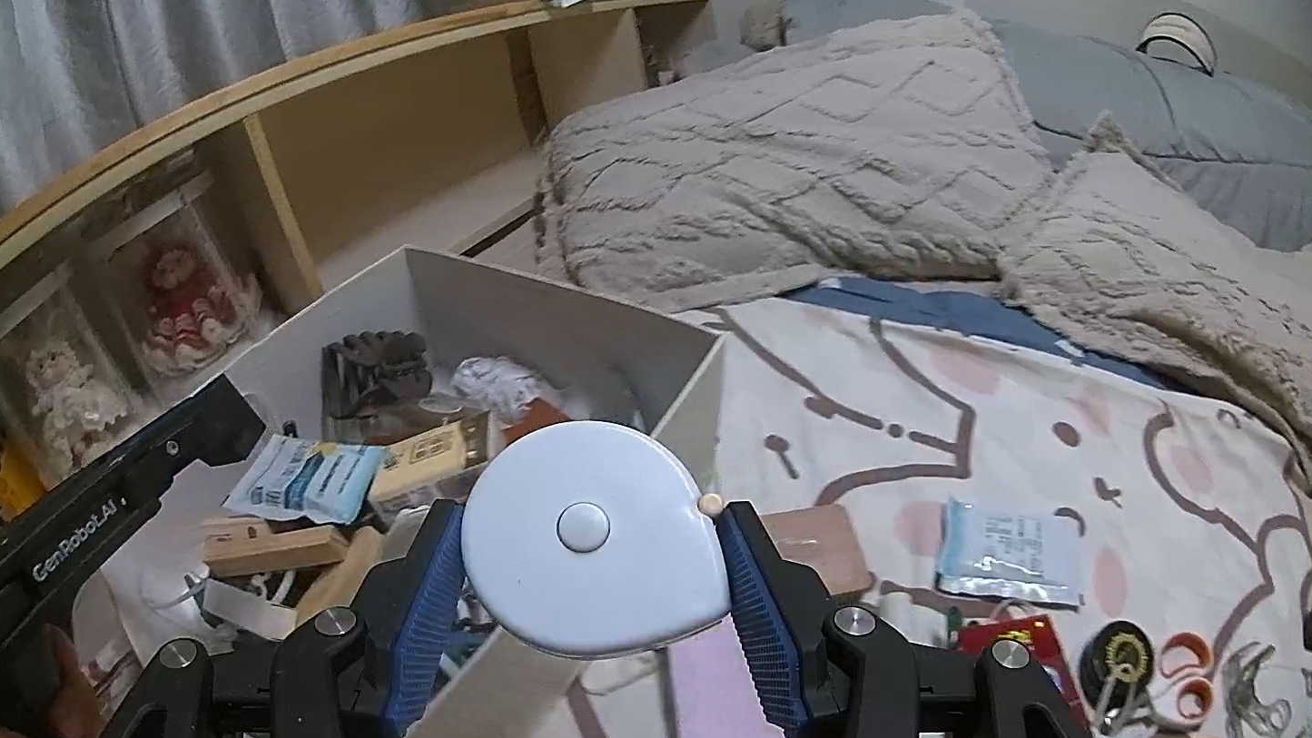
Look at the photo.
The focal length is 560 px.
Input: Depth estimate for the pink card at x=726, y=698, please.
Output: 223 mm
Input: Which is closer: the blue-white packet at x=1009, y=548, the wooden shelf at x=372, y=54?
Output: the blue-white packet
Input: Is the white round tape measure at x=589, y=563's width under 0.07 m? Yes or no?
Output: yes
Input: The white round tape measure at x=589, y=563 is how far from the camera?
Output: 105 mm
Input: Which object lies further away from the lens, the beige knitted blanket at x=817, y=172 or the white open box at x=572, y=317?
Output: the beige knitted blanket
